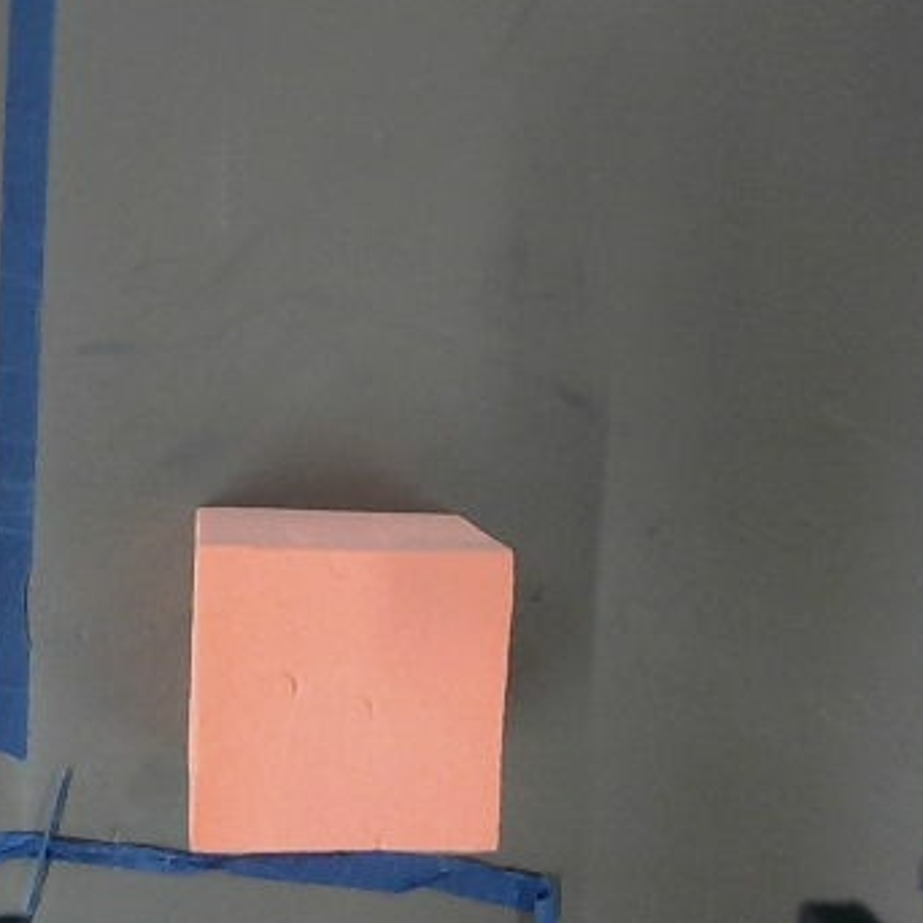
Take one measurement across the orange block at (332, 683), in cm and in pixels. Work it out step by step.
Physical size ≈ 6.0 cm
Edge pixels: (193, 679), (504, 688)
Size in the image = √((504 - 193)² + (688 - 679)²) = 311 px
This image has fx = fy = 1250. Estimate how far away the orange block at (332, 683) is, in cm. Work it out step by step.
Distance = focal length · physical size / size in the image = 1250 · 6.0 / 311 = 24.1 cm
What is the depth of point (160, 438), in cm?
29.1
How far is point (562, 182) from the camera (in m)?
0.29
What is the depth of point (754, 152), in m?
0.29
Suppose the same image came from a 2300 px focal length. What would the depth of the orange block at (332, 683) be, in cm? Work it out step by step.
Distance = focal length · physical size / size in the image = 2300 · 6.0 / 311 = 44.4 cm
